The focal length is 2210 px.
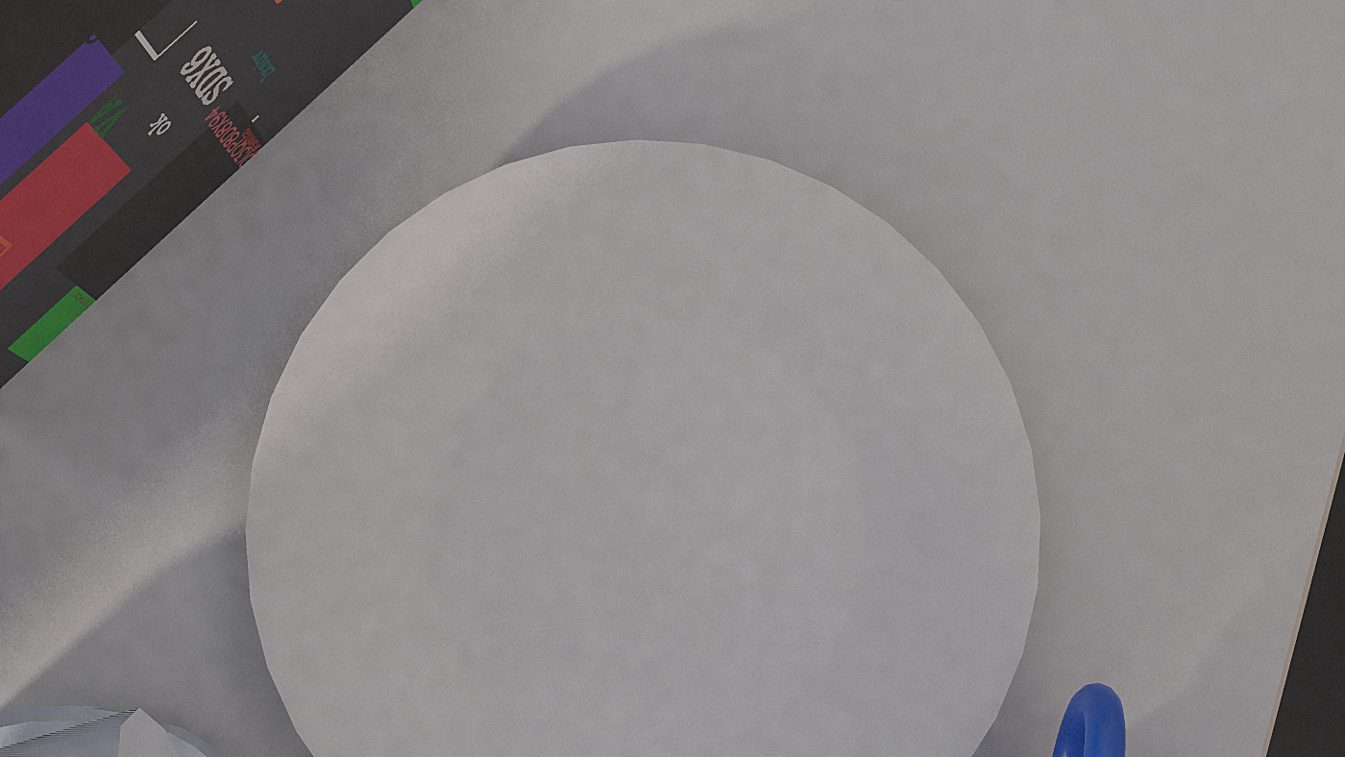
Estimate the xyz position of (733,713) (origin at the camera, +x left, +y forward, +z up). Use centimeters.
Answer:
(-1.7, 60.4, -9.2)

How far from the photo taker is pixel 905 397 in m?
0.61

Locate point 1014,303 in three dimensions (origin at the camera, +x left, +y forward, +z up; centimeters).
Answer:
(-9.7, 62.8, 2.1)

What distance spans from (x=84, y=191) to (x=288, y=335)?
84mm

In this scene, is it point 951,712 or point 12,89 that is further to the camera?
point 951,712

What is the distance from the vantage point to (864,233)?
2.006 ft

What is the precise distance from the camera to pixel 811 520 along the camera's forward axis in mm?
614

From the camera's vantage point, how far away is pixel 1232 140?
636 millimetres

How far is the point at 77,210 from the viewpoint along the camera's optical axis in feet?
1.87

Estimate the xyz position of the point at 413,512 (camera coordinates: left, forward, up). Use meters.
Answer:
(0.072, 0.613, -0.037)

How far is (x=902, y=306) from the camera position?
611 mm

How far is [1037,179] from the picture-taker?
0.63m

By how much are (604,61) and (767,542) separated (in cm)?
14.8

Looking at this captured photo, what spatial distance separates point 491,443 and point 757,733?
109 mm

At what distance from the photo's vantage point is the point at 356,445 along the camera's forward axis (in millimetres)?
610

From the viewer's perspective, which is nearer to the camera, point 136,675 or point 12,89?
point 12,89

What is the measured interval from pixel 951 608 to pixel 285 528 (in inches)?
7.17

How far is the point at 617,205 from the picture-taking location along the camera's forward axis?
618 mm

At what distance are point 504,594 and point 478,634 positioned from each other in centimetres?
1.3

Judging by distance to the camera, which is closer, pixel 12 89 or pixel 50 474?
pixel 12 89

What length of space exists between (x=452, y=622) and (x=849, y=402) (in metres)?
0.13
